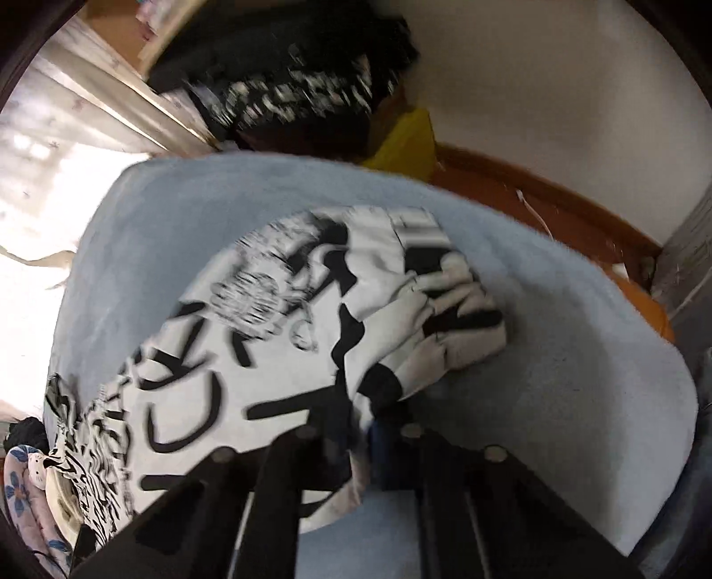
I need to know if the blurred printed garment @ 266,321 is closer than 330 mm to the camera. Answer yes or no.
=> Yes
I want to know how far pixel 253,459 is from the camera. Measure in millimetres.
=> 73 mm
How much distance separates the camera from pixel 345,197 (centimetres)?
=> 20.2 cm
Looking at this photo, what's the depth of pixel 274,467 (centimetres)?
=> 6.4 cm
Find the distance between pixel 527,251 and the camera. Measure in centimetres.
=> 14.4 cm
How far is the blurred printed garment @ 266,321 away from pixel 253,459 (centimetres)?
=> 10.4 cm
